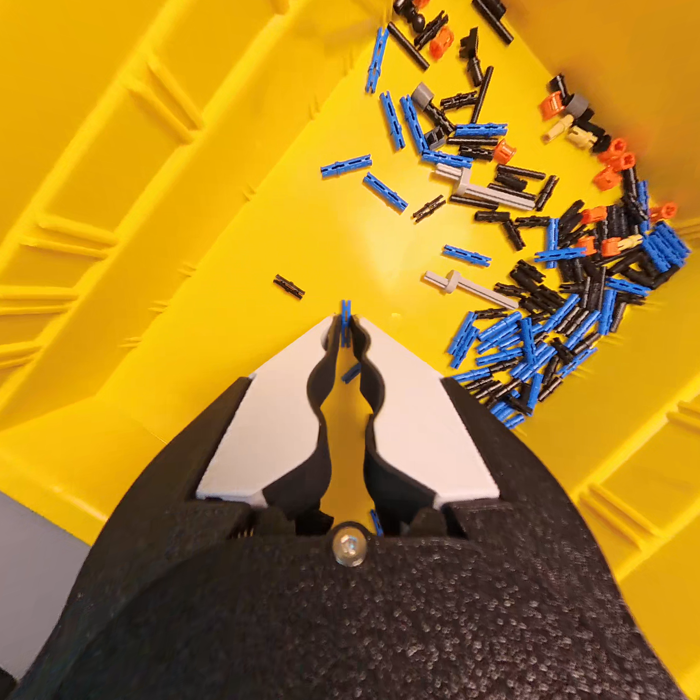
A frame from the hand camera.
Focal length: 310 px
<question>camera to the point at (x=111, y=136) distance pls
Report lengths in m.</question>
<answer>0.076</answer>
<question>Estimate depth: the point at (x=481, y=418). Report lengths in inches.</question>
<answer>3.2</answer>
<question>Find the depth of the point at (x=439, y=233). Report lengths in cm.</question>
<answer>15.0</answer>
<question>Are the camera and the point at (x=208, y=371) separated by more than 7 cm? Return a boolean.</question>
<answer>True</answer>
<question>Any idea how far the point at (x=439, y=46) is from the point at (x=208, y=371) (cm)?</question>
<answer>18.1</answer>
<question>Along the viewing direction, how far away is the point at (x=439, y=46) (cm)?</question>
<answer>13.1</answer>
